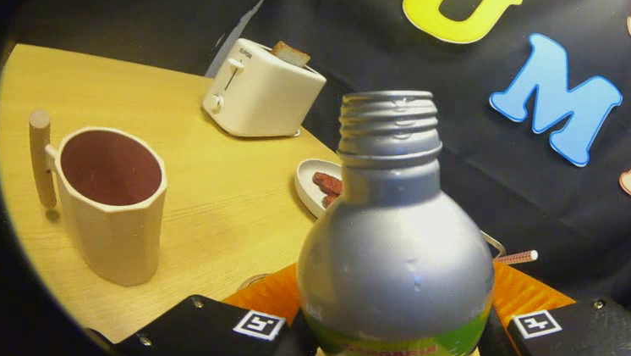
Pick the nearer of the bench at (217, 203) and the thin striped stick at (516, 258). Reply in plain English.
The bench at (217, 203) and the thin striped stick at (516, 258) differ in depth, and the closer of them is the thin striped stick.
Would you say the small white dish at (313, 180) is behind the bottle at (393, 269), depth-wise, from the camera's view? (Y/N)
Y
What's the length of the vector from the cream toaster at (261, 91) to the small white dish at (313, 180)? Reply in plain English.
Going straight from the cream toaster at (261, 91) to the small white dish at (313, 180) covers 185mm.
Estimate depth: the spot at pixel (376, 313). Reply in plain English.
Relative to the camera, the spot at pixel (376, 313) sits at a depth of 67mm.
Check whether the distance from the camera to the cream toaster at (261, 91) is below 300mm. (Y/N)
N
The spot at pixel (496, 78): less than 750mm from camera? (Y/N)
Y
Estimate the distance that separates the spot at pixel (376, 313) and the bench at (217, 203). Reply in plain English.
The 3D distance between the spot at pixel (376, 313) and the bench at (217, 203) comes to 293mm.
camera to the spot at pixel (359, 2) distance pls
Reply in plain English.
The spot at pixel (359, 2) is at a depth of 632mm.
